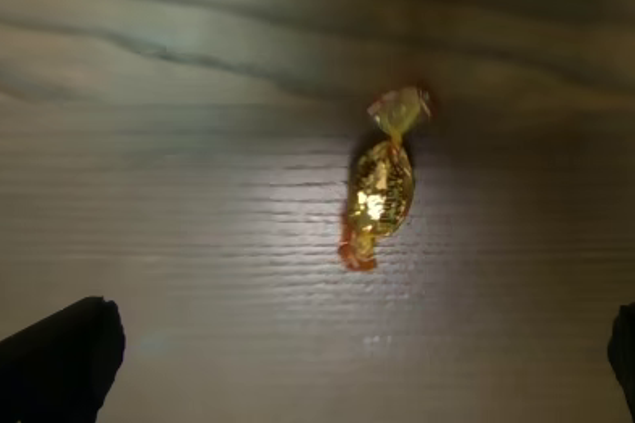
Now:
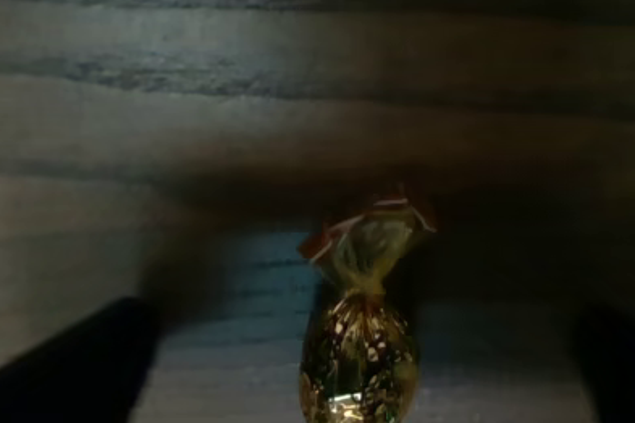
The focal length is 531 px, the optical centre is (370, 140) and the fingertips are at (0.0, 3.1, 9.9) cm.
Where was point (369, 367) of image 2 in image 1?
[390, 179]
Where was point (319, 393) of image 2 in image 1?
[361, 192]
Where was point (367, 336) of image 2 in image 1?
[390, 163]
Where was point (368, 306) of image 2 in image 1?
[392, 147]
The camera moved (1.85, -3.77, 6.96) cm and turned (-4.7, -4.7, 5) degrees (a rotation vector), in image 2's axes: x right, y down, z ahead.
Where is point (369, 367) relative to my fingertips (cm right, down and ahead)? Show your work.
Same point in image 1: (390, 179)
Lens distortion: small
Corrected for the turn = (390, 179) rotated by (4.7, 4.7, -5) degrees = (435, 132)
Disparity in y = 132 - 367 = -235 px
Pixels from centre = 132 - 140 = -8 px
Depth = (focal length * move down - pixels from centre * move ahead) / disparity = (531 * (-3.77) - (-8) * 6.96) / (-235) = (-2001.87 - (-55.68)) / (-235) = -1946.19 / (-235) = 8.3 cm
Right of the camera = (x - centre x) * depth / focal length = (369 - 370) * 8.3 / 531 = 0.0 cm
Down from the camera = (y - centre y) * depth / focal length = (367 - 140) * 8.3 / 531 = 3.5 cm
Offset = (right, down, depth) - fingertips = (0.0, 3.5, 8.3) - (0.0, 3.1, 9.9) = (0.0, 0.4, -1.6) cm
If I closed now, would that point be between the fingertips? yes
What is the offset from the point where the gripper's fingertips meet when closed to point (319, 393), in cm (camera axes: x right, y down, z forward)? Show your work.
Same point in image 1: (361, 192)
Lens distortion: small
Corrected for the turn = (361, 192) rotated by (4.7, 4.7, -5) degrees = (407, 147)
Disparity in y = 147 - 393 = -246 px
Pixels from centre = 147 - 140 = 7 px
Depth = (focal length * move down - pixels from centre * move ahead) / disparity = (531 * (-3.77) - 7 * 6.96) / (-246) = (-2001.87 - 48.72) / (-246) = -2050.59 / (-246) = 8.3 cm
Right of the camera = (x - centre x) * depth / focal length = (319 - 370) * 8.3 / 531 = -0.8 cm
Down from the camera = (y - centre y) * depth / focal length = (393 - 140) * 8.3 / 531 = 4.0 cm
Offset = (right, down, depth) - fingertips = (-0.8, 4.0, 8.3) - (0.0, 3.1, 9.9) = (-0.8, 0.9, -1.6) cm
If I closed now, would that point be between the fingertips? yes
